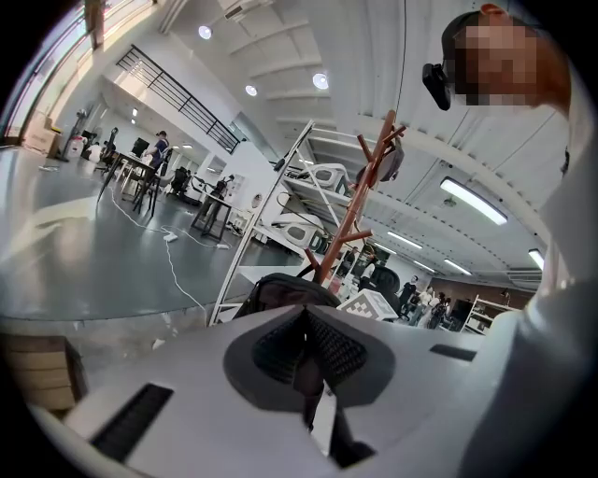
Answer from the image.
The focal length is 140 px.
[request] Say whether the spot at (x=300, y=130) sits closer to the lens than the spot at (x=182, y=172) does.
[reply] Nope
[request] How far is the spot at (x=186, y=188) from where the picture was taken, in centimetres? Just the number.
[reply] 420
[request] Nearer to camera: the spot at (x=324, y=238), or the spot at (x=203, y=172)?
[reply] spot at (x=324, y=238)
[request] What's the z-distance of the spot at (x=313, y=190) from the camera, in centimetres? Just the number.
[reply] 98
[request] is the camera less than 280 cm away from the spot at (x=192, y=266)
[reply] Yep
